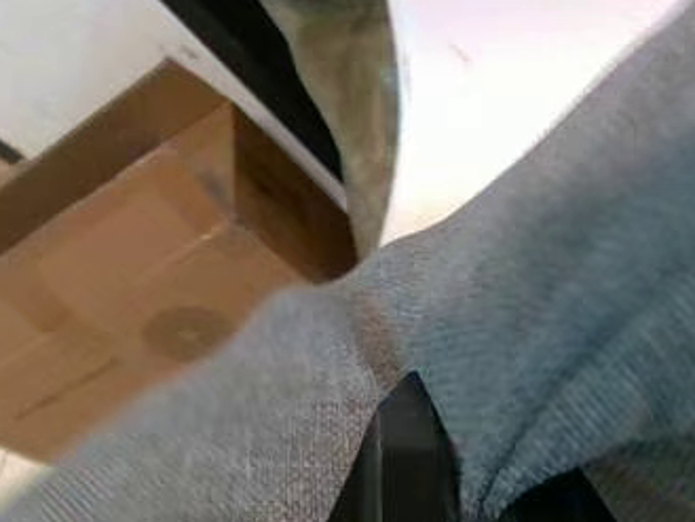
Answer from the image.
1. The spot at (362, 362) — depth?
4.6 inches.
2. Distance of the spot at (197, 39) from camera < 70 inches? Return a boolean.
True
3. Which has the larger distance to the camera, the spot at (49, 349) or the spot at (13, 132)?
The spot at (13, 132).
4. depth from camera for the spot at (643, 364)
3.1 inches.
